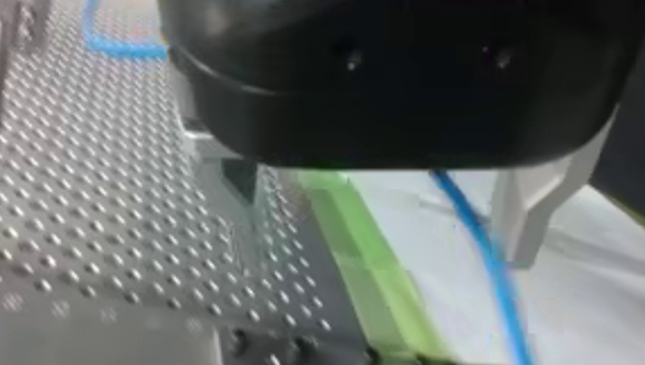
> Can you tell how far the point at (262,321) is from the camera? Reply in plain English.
Looks like 34.7 centimeters.
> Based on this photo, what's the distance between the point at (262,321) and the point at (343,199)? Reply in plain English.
~18.8 centimeters
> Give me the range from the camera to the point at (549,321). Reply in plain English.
I'd estimate 46.5 centimeters.
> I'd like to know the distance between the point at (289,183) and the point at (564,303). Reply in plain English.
I'd say 22.1 centimeters.
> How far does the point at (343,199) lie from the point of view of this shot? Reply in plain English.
Depth: 51.9 centimeters.
